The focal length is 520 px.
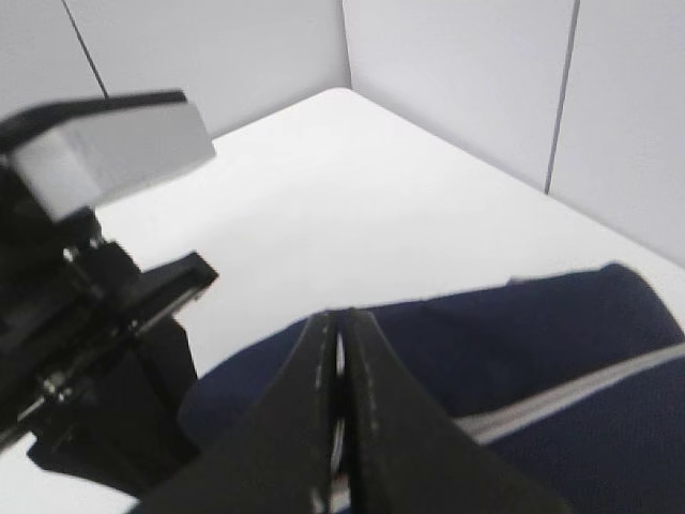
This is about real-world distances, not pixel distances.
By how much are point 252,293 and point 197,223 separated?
15.5 cm

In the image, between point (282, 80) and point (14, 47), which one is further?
point (282, 80)

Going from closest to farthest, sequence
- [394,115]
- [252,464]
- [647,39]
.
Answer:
1. [252,464]
2. [647,39]
3. [394,115]

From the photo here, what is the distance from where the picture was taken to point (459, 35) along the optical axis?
0.604m

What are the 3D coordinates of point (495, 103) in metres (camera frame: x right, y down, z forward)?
(0.172, -0.154, 0.604)

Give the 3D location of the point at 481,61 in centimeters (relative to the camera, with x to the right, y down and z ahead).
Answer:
(15.3, -19.7, 59.2)

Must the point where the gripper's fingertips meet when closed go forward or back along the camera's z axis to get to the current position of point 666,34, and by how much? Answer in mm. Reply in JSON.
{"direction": "forward", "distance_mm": 289}

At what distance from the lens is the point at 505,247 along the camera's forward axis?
0.539m

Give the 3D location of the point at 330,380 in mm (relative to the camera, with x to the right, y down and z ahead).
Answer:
(-2, 24, 89)

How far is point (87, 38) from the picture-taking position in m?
0.624

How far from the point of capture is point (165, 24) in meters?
0.668

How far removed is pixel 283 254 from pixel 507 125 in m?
0.294

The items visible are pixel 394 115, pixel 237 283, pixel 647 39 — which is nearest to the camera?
pixel 647 39

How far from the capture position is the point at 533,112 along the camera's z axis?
562 mm

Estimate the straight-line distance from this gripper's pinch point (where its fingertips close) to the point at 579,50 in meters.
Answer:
0.464

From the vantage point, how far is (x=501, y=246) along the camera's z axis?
0.541m

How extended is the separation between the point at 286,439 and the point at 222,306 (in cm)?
47.8

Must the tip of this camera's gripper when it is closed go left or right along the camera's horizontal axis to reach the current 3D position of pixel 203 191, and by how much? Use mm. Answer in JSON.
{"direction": "left", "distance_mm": 186}

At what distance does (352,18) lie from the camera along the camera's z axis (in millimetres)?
778

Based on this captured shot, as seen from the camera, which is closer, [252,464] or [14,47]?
[252,464]

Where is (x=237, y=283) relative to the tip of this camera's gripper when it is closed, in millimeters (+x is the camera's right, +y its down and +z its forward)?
(-113, 23, 435)

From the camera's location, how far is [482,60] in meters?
0.590

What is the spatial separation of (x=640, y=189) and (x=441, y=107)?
10.88 inches

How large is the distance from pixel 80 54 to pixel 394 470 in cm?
69.6

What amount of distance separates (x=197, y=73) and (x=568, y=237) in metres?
0.521

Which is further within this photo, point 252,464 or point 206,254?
point 206,254

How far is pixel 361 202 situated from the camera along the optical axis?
63.1 cm
